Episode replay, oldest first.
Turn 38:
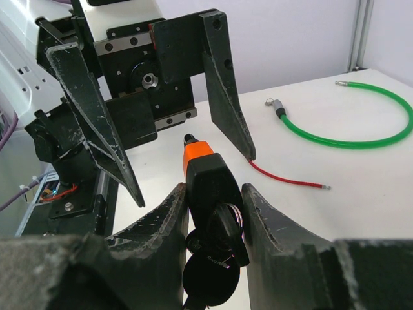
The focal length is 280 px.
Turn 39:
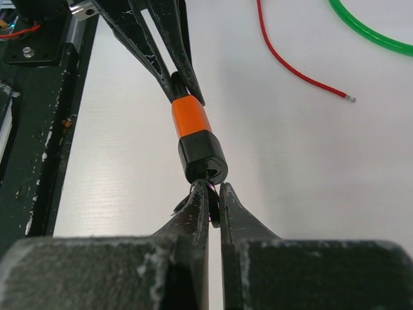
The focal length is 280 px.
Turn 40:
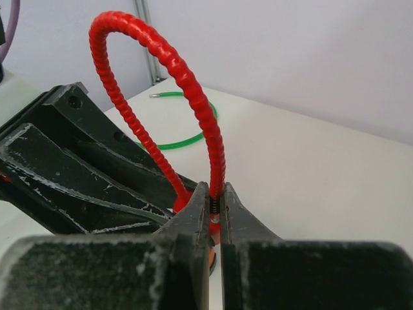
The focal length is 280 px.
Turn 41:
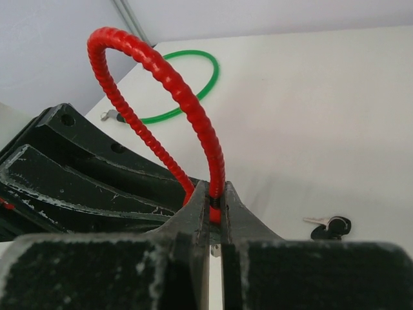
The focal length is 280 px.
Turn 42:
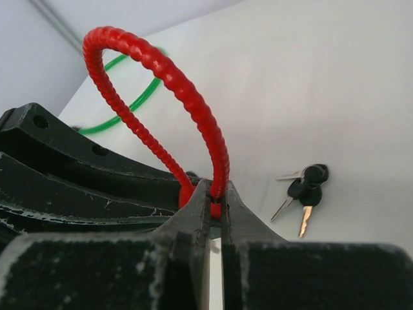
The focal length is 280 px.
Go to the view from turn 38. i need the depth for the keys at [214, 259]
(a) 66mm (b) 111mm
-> (b) 111mm
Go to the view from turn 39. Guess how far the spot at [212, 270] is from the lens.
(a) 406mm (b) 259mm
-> (b) 259mm
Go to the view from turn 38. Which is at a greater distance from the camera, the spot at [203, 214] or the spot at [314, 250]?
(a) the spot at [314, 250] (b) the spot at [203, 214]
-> (b) the spot at [203, 214]
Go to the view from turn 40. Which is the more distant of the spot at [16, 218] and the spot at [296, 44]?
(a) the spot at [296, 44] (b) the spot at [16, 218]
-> (a) the spot at [296, 44]
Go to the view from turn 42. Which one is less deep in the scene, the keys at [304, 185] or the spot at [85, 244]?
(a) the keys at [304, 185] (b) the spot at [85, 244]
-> (b) the spot at [85, 244]
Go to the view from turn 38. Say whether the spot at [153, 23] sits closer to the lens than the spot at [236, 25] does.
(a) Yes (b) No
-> (a) Yes
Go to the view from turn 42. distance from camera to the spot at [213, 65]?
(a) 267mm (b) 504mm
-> (b) 504mm
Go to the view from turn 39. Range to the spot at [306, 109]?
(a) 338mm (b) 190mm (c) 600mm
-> (a) 338mm
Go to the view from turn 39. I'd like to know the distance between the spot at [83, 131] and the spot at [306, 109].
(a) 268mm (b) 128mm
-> (a) 268mm
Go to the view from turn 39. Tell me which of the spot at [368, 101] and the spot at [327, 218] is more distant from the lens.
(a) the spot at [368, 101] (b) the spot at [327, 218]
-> (a) the spot at [368, 101]
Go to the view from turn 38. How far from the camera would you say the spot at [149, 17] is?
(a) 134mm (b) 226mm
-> (b) 226mm
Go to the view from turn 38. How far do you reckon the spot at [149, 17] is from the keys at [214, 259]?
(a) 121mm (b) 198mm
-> (b) 198mm
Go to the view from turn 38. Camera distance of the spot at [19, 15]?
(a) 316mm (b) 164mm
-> (a) 316mm
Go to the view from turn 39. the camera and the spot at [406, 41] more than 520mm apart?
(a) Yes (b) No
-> (b) No
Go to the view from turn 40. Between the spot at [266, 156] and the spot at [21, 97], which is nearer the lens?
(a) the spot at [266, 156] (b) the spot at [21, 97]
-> (b) the spot at [21, 97]
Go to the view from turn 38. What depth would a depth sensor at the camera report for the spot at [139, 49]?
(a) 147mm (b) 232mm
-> (b) 232mm
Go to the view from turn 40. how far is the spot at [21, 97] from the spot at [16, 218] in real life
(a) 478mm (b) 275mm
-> (a) 478mm
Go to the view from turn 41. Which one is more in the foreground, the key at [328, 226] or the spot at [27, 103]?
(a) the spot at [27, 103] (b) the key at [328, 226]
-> (b) the key at [328, 226]
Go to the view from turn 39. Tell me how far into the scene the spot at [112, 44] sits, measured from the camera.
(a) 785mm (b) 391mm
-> (b) 391mm
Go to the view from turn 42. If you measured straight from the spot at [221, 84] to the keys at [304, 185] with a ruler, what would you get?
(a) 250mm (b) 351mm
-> (a) 250mm
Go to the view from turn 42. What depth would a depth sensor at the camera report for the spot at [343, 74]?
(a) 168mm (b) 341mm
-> (b) 341mm
